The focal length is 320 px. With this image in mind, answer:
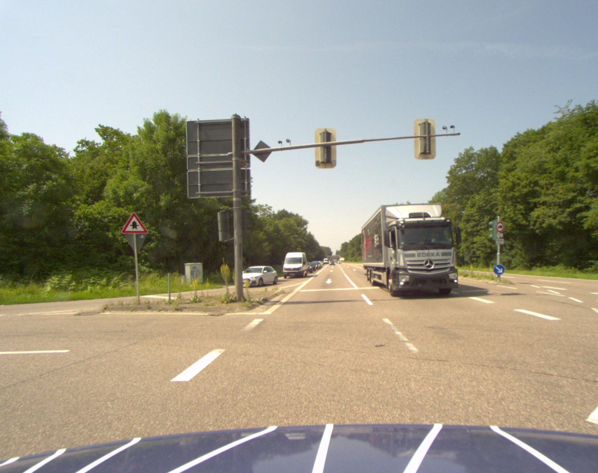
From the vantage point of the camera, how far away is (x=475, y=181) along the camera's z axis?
64356 millimetres

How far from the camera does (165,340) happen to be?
7.23 meters

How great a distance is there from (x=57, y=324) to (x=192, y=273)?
14860mm

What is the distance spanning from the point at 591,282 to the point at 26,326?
26753mm

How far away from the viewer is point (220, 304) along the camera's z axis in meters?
11.5

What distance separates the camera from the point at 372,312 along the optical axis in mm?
9401

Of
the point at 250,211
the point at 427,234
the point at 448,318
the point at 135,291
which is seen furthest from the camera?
the point at 250,211

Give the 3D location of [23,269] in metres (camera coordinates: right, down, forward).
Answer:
(-16.47, 2.13, 21.16)

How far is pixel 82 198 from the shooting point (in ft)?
90.5

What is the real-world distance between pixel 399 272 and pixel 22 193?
20.4 metres

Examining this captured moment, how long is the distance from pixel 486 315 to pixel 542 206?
3199 cm

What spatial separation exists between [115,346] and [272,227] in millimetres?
65364

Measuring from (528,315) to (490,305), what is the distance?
1.86 metres

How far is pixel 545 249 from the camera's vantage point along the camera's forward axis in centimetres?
3627

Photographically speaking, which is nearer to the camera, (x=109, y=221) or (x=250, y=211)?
(x=109, y=221)

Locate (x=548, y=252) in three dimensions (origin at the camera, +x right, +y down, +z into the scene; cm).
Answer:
(2860, 181, 3393)

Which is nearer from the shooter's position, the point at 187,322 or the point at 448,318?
the point at 448,318

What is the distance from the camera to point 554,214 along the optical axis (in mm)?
29492

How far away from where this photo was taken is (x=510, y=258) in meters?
39.4

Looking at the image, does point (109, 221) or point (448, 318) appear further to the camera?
point (109, 221)

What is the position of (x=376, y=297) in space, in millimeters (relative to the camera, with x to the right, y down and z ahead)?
(3379, 2604, 13265)

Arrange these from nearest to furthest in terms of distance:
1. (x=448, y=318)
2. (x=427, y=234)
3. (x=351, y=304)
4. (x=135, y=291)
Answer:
(x=448, y=318) → (x=351, y=304) → (x=427, y=234) → (x=135, y=291)

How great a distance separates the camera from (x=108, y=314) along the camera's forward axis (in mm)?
11145
